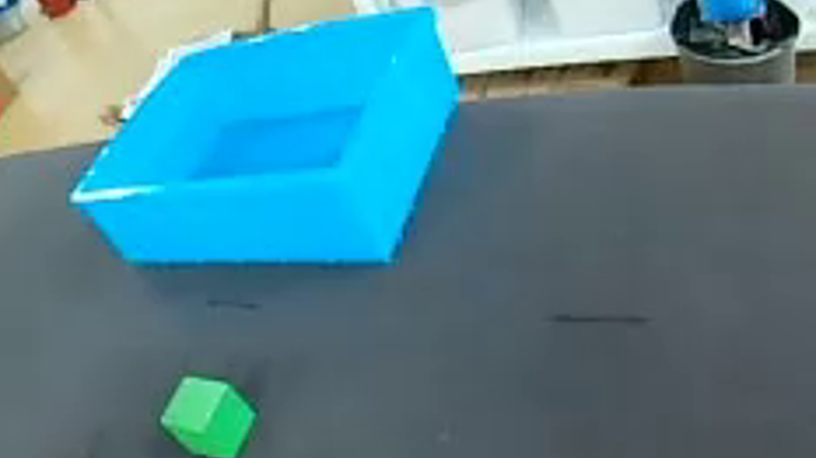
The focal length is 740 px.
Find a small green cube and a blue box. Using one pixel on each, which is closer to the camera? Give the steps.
Small green cube: at (208, 414), depth ≈ 35.2 cm
Blue box: at (285, 145), depth ≈ 54.3 cm
Depths: 35.2 < 54.3
Closer: small green cube
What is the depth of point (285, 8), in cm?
253.5
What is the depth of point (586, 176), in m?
0.406
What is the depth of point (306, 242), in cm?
42.7
